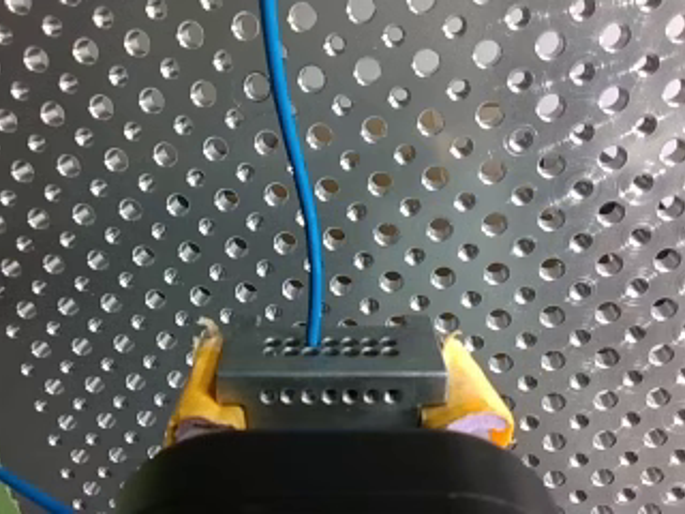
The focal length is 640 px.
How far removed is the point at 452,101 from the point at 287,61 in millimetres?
59

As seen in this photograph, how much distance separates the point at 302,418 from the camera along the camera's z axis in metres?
0.115

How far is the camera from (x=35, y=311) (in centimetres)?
27.9

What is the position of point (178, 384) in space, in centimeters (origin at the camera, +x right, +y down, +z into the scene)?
(-7.4, 5.8, 28.7)

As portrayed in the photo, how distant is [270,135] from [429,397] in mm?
151

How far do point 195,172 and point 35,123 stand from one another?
64 millimetres

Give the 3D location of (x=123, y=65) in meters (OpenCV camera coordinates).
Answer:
(-0.079, -0.069, 0.233)

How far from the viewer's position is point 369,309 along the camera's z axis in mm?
264

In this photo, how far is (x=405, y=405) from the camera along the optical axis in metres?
0.115

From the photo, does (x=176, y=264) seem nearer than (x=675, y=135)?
No

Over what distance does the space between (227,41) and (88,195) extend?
0.276ft

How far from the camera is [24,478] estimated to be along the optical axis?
31.8 centimetres

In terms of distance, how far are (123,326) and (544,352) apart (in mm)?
177

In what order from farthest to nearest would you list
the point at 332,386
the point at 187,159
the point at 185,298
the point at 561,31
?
the point at 185,298 > the point at 187,159 > the point at 561,31 > the point at 332,386

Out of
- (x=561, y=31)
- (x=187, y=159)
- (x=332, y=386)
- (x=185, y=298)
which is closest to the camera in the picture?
(x=332, y=386)

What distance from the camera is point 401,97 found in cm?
23.2

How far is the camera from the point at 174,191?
0.250 metres

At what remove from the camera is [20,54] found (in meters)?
0.235

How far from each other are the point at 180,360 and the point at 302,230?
85 mm

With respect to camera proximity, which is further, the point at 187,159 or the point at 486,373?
the point at 486,373

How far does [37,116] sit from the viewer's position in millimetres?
244

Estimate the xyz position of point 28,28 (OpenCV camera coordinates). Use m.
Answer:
(-0.113, -0.082, 0.232)

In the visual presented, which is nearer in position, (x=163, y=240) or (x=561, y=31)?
(x=561, y=31)
